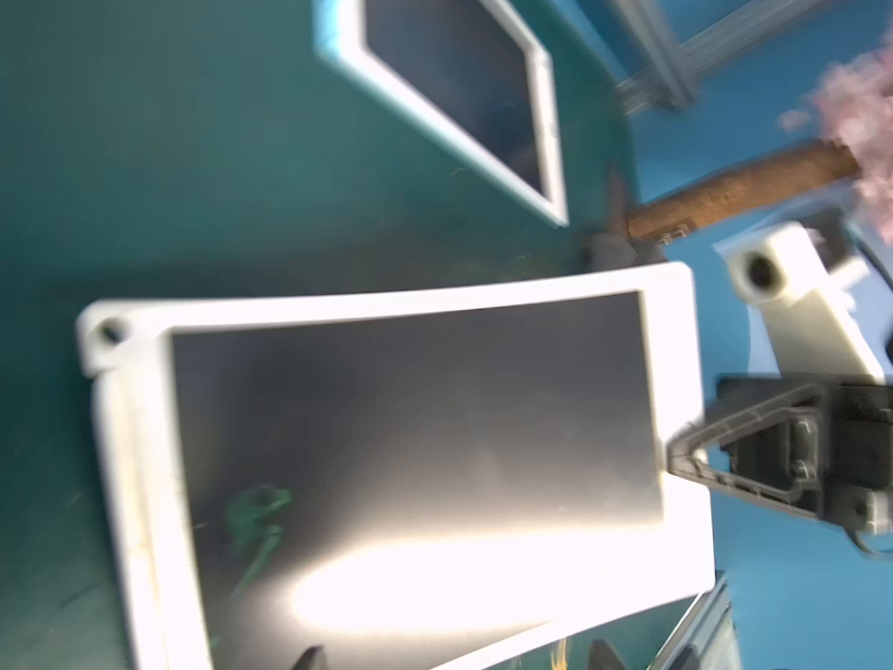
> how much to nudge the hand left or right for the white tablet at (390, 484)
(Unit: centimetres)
left 2.9
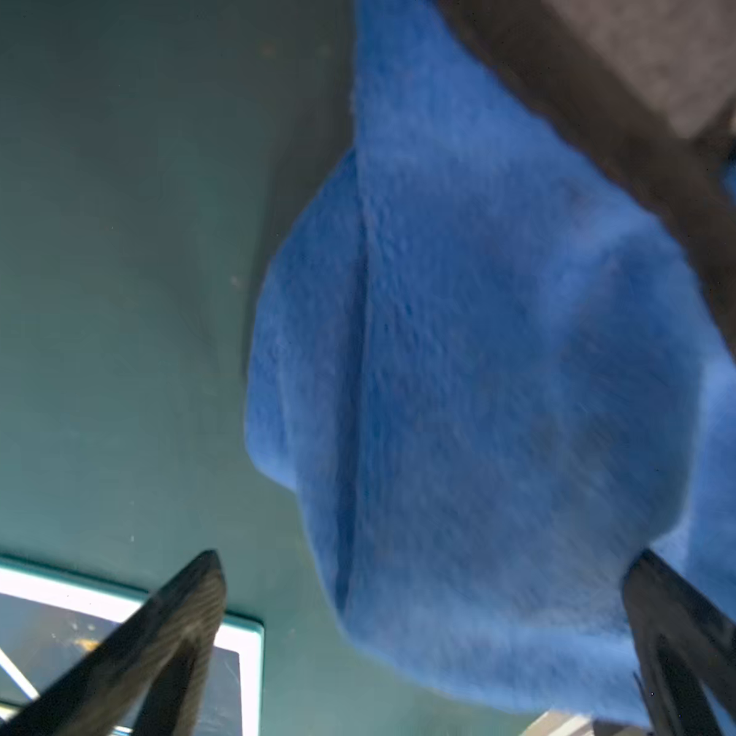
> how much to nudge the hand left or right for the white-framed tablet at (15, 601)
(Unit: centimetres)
left 23.1
